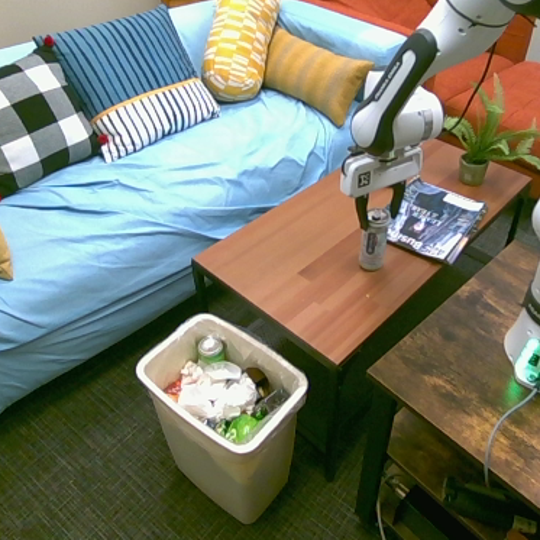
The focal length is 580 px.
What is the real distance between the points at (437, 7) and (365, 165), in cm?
36.4
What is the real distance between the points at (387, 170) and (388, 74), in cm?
29.1
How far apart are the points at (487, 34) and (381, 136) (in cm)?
23.8
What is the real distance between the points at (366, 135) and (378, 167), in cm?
18.7
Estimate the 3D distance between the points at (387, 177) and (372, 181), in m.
0.039
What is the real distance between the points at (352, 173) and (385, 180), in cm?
9.6
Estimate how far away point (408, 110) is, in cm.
101.3
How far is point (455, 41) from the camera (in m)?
0.861
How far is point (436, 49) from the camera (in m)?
0.872
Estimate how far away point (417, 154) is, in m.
1.218
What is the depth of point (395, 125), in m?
0.985
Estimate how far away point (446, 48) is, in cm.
86.9
